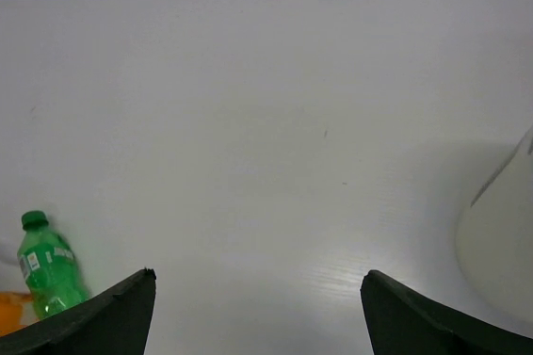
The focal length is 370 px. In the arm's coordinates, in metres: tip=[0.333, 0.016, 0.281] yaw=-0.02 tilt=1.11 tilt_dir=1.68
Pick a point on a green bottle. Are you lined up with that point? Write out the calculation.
Green bottle: at (47, 262)
Spot straight below the gripper: (324, 299)
Gap right in the image ~ -0.339 m
Gap up in the image ~ 0.050 m
Image right, in the arm's axes = (cos(yaw), sin(yaw)) = (cos(-0.02), sin(-0.02)) = (1.000, -0.020)
Image up, in the arm's axes = (-sin(yaw), cos(yaw)) = (0.020, 1.000)
Move = gap right * image right + gap up * image up = -0.339 * (1.000, -0.020) + 0.050 * (0.020, 1.000) = (-0.338, 0.057) m
Target = tip + move = (0.333, 0.016) + (-0.338, 0.057) = (-0.005, 0.073) m
Length of the move = sqrt((-0.338)**2 + 0.057**2) = 0.343 m
Lined up (within 0.02 m)? 0.343 >= 0.02, so no
